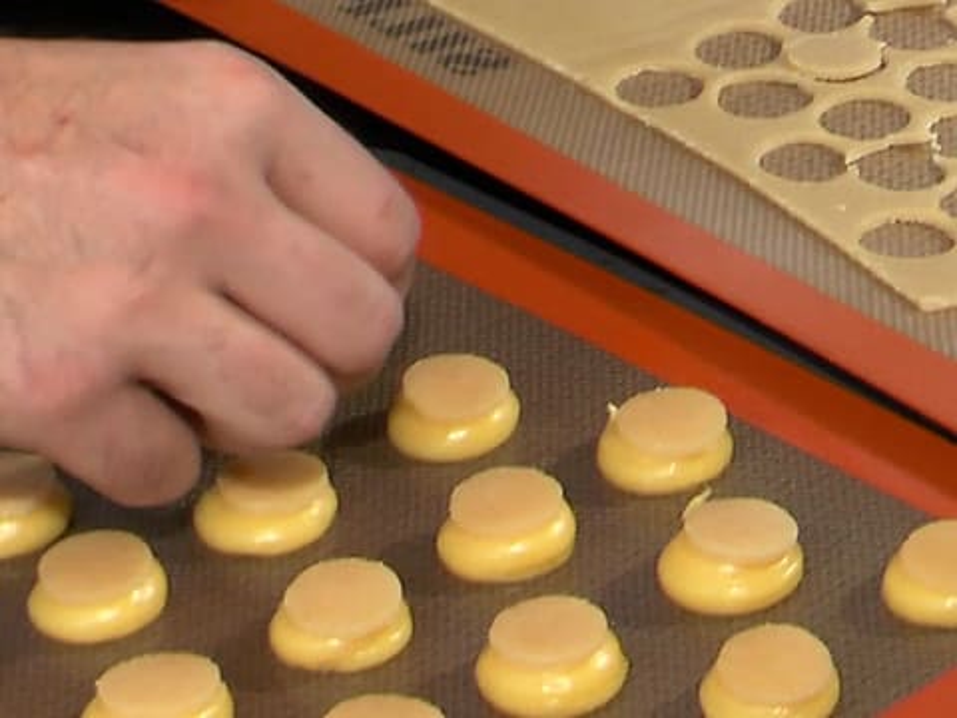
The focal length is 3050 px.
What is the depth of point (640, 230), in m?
0.970
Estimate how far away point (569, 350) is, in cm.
94.2
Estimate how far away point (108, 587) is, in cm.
84.9
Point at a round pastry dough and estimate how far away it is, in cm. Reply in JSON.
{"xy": [732, 557], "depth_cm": 83.5}
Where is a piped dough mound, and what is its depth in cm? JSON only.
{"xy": [268, 505], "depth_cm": 87.4}
